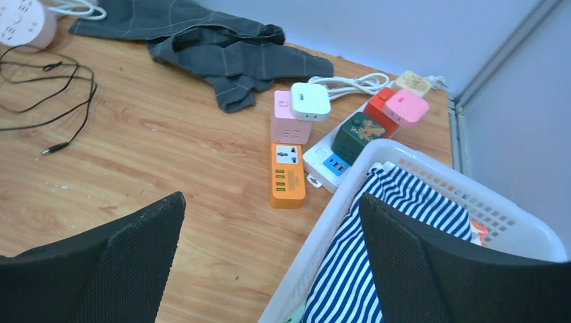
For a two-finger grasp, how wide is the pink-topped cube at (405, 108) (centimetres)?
approximately 5.7 cm
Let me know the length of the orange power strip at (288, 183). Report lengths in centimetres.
approximately 10.3 cm
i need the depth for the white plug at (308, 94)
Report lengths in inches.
approximately 17.0 in
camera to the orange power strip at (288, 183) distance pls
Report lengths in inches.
approximately 16.9 in
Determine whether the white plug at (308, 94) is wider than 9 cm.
no
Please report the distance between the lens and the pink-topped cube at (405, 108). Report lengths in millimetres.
approximately 449 mm
